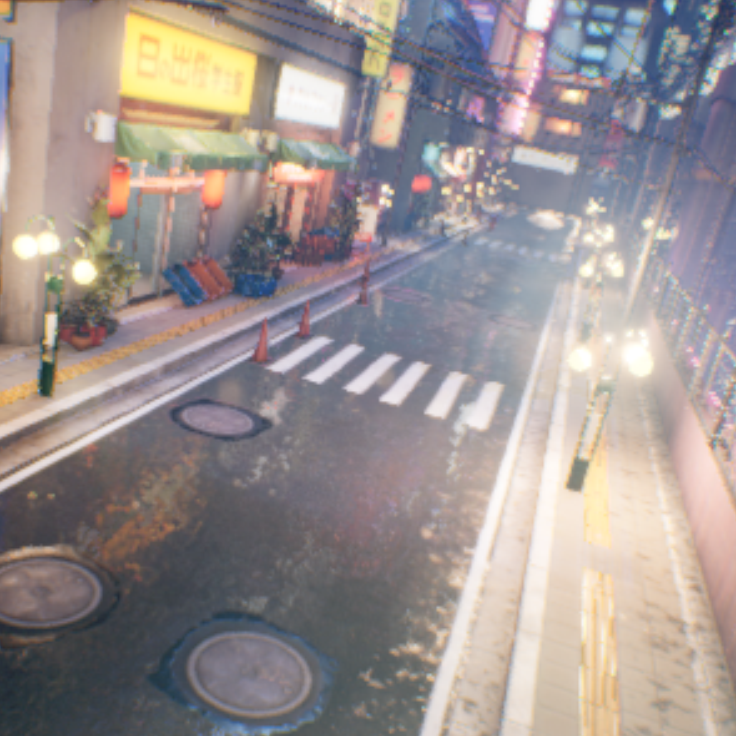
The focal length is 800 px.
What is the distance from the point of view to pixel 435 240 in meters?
37.1

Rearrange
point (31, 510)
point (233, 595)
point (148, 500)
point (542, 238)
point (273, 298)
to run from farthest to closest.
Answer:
point (542, 238) > point (273, 298) > point (148, 500) > point (31, 510) > point (233, 595)

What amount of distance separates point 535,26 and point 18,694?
2304 inches

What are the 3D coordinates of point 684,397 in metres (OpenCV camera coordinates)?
(5.25, 0.52, 13.71)

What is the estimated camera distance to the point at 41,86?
447 inches

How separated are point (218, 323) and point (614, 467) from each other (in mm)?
8059

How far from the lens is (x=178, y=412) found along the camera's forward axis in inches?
459

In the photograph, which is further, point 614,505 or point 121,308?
point 121,308

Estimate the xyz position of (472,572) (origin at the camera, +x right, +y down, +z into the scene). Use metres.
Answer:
(1.15, 2.31, 9.01)

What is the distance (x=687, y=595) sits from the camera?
29.9 ft

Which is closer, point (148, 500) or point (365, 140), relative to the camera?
point (148, 500)

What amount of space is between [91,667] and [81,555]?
5.46 feet

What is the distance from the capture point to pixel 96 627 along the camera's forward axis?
264 inches

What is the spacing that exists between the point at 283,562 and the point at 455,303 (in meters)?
16.9

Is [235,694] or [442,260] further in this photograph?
[442,260]

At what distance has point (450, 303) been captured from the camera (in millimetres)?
24264

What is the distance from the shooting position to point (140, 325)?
14791mm

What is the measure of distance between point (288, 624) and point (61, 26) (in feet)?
29.7

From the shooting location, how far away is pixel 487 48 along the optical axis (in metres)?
54.9

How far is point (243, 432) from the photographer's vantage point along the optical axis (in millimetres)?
11459

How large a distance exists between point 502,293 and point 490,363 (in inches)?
400

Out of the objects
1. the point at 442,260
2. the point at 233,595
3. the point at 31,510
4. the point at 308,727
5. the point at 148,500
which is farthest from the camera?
the point at 442,260

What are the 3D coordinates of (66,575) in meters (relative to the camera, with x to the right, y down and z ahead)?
(-2.86, 1.96, 7.31)
